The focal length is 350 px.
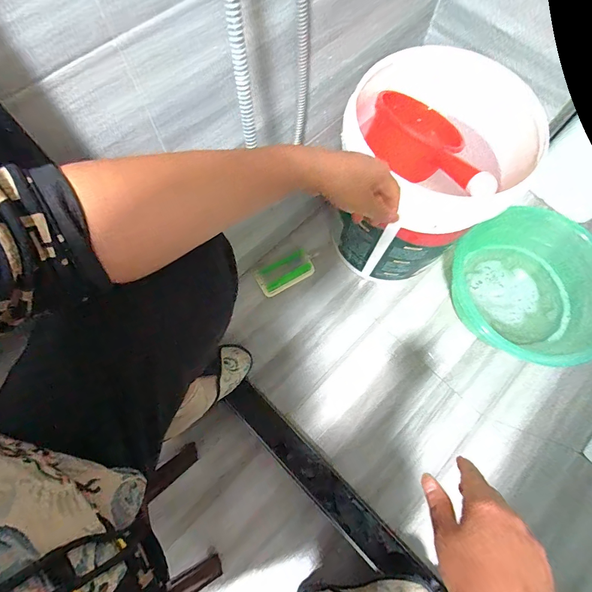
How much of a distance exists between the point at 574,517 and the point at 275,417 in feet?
1.862

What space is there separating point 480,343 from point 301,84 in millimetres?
611

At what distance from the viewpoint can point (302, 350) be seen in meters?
0.770

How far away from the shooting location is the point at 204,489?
2.201 feet

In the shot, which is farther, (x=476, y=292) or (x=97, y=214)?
(x=476, y=292)

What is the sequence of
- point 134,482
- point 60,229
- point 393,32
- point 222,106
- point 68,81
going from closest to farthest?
point 60,229 < point 68,81 < point 134,482 < point 222,106 < point 393,32

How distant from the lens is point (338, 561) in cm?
62.1

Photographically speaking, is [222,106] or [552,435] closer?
[222,106]

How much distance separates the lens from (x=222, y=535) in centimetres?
65.0

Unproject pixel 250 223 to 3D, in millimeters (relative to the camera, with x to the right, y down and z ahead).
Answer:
(-89, -143, 686)

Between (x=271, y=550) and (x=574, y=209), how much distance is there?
96.6 centimetres

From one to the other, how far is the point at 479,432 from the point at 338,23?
2.432 feet

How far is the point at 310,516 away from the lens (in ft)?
2.150

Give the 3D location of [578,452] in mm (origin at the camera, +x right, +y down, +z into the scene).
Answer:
(543, 300, 668)

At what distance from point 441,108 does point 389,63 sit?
5.01 inches

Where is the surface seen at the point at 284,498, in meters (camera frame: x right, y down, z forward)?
(-0.023, 0.391, 0.672)

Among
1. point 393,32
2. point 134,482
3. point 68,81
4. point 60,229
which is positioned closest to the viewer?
point 60,229

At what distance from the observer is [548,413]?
68.5 cm

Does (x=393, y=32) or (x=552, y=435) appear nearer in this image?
(x=393, y=32)

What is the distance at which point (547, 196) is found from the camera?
0.814m

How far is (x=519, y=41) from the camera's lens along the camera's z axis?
0.592 metres

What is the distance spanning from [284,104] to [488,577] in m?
0.559

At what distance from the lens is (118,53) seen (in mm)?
299
